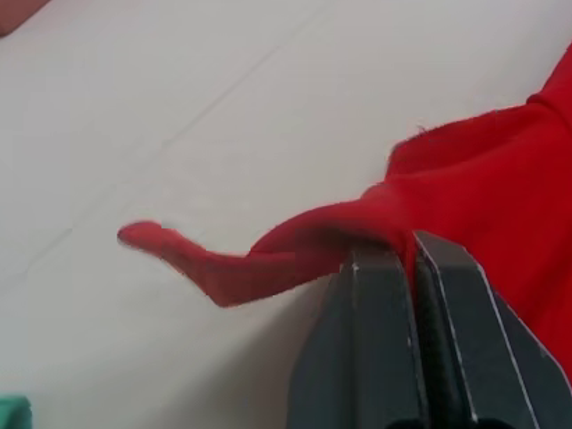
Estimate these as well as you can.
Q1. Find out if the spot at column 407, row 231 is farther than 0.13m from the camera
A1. No

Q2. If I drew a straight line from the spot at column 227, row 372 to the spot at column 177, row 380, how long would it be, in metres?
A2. 0.015m

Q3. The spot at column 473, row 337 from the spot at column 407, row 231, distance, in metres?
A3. 0.025m

